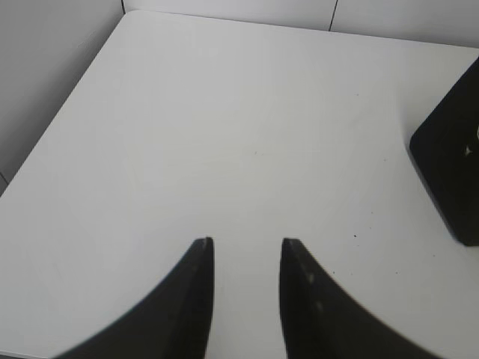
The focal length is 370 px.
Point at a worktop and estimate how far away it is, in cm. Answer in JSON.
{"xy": [225, 135], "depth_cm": 47.6}
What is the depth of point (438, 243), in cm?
38.5
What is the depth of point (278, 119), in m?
0.51
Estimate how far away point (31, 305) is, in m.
0.31
